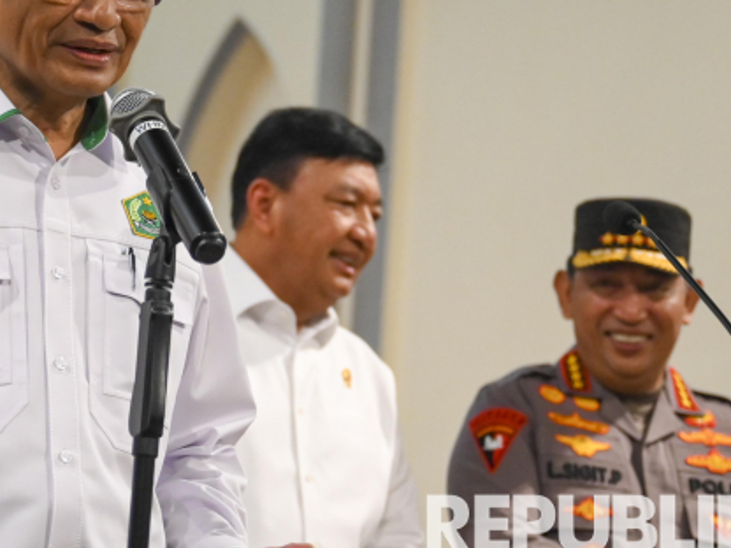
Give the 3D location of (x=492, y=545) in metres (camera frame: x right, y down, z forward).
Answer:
(0.24, 0.51, 2.86)

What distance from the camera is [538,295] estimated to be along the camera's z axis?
16.9ft

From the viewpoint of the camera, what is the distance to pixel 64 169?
1.91 meters

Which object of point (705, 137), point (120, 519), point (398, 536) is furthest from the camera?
point (705, 137)

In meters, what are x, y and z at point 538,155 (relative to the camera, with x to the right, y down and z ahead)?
(0.59, -0.41, 5.22)

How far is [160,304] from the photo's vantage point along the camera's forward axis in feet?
4.98

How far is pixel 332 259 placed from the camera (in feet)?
9.67

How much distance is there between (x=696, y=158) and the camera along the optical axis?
491 cm

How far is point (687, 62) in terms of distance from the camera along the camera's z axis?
4.99 metres

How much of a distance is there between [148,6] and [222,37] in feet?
13.6

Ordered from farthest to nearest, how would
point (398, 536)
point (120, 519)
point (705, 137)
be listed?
point (705, 137) → point (398, 536) → point (120, 519)

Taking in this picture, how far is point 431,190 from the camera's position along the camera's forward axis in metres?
5.36

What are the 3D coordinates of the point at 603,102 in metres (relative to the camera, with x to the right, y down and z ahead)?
(0.80, -0.57, 5.12)

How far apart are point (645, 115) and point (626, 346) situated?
221 cm

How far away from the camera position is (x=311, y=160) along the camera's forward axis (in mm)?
3001

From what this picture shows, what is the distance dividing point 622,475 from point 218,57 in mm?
3576

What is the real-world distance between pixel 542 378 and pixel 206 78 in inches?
131

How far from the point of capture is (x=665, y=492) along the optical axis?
288 cm

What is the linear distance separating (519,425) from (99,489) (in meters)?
1.32

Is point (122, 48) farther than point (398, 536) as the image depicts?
No

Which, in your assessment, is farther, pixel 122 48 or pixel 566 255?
pixel 566 255

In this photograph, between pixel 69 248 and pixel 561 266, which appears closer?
pixel 69 248

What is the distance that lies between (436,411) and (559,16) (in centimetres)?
142
